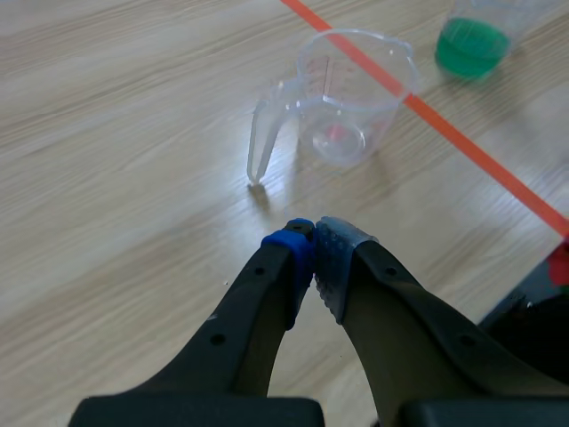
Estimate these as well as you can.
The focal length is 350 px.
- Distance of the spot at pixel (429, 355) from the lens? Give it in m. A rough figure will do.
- 0.06 meters
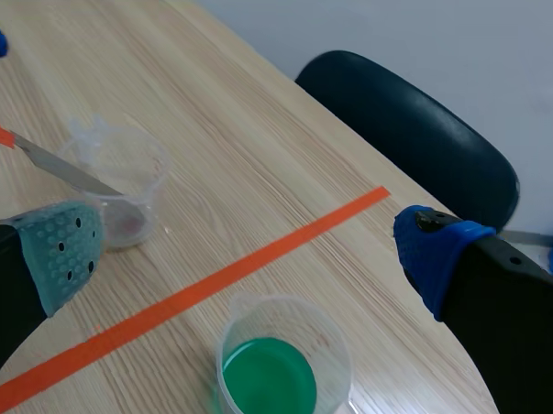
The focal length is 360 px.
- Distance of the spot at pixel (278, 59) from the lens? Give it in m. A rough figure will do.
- 0.93 meters
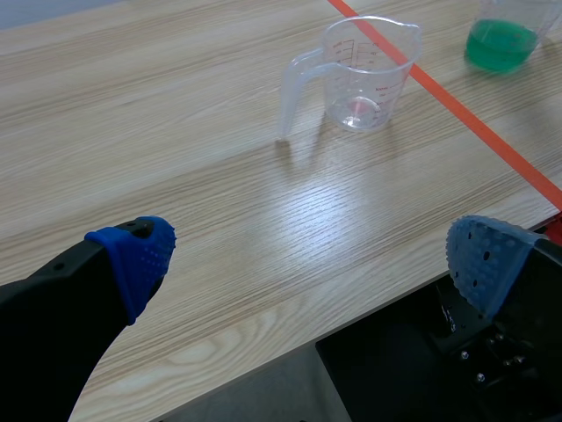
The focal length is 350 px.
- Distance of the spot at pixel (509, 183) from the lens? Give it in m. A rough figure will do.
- 0.34 meters
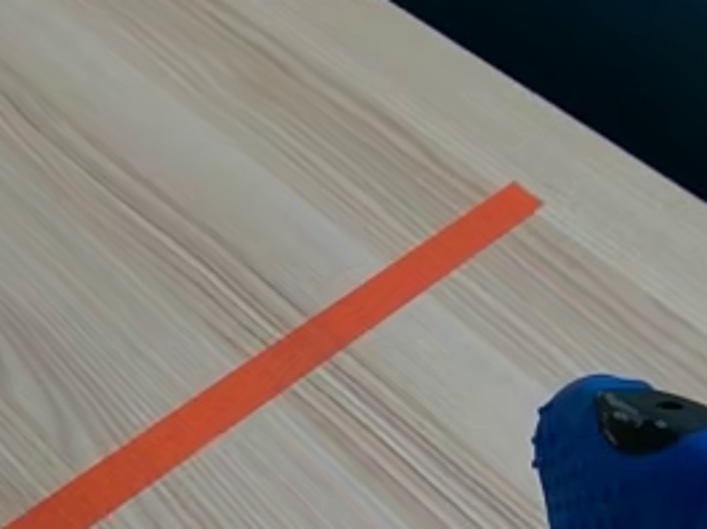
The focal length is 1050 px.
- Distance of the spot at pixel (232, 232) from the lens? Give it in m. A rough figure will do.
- 0.47 meters
